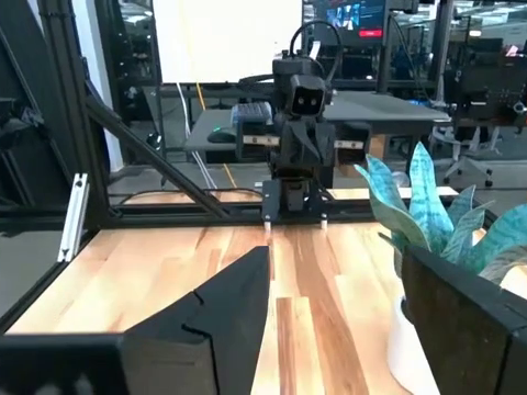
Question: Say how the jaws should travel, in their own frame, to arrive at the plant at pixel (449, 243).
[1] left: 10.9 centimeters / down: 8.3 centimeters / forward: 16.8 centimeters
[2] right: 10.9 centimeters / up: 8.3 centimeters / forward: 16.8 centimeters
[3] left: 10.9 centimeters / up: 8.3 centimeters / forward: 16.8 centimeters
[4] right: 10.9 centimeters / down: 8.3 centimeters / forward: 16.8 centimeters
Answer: 4

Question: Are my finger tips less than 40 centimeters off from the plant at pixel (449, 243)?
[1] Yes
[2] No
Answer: 1

